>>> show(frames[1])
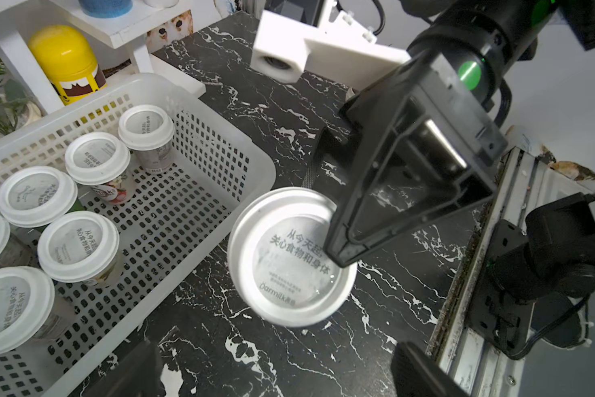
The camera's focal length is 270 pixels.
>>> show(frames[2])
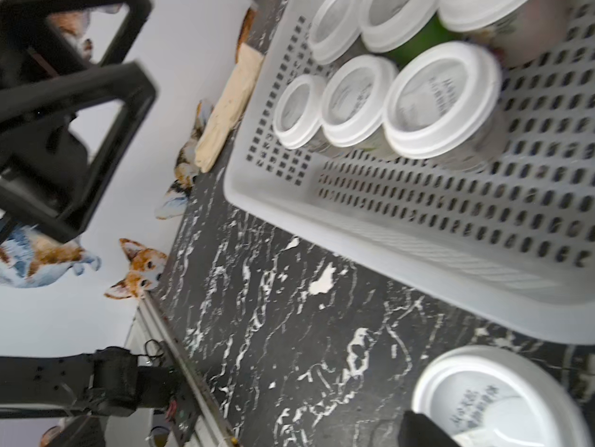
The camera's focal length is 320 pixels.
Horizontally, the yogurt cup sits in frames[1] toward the left.
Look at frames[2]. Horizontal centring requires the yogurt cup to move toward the left.
